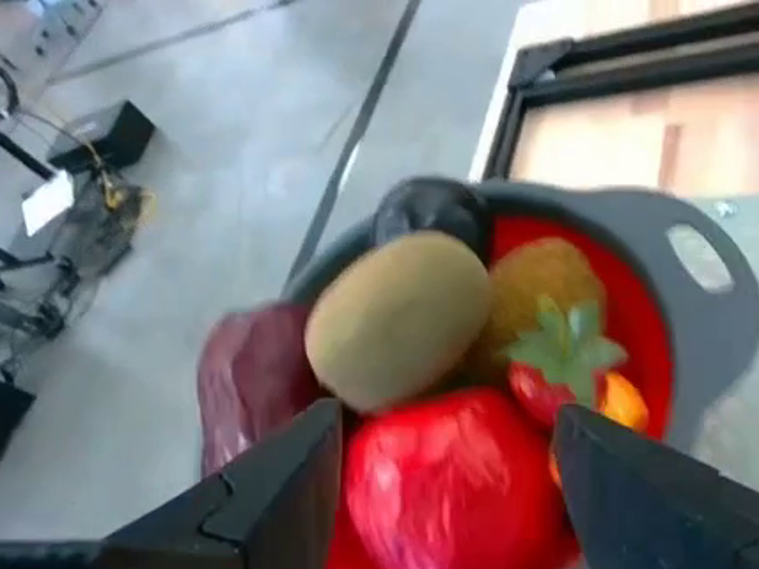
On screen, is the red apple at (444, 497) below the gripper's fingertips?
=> yes
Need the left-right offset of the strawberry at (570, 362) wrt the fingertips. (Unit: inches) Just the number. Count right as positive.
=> +1.8
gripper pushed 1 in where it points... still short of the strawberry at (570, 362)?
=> yes
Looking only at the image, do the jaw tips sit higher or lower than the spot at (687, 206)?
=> lower
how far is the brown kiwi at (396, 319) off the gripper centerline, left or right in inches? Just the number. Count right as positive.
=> -0.4
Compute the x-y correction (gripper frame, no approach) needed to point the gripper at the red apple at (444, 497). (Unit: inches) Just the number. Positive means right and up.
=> [+0.2, -2.3]
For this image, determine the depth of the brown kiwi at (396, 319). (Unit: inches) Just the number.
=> 7.8
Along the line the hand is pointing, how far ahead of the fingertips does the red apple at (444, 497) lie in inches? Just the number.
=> 2.2
